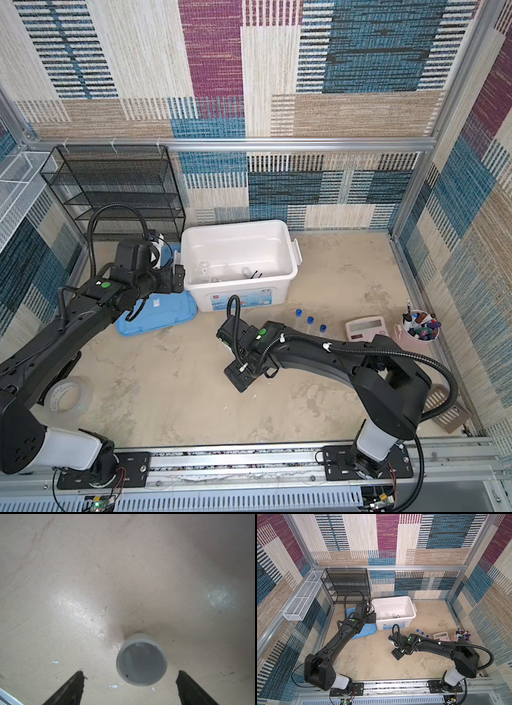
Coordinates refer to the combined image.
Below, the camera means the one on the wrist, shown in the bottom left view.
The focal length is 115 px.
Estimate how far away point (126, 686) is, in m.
0.150
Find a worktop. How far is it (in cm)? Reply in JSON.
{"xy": [57, 584], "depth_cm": 12.7}
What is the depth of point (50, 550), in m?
0.121
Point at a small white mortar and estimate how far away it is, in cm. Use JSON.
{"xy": [141, 663], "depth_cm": 12.3}
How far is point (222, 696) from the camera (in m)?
0.150
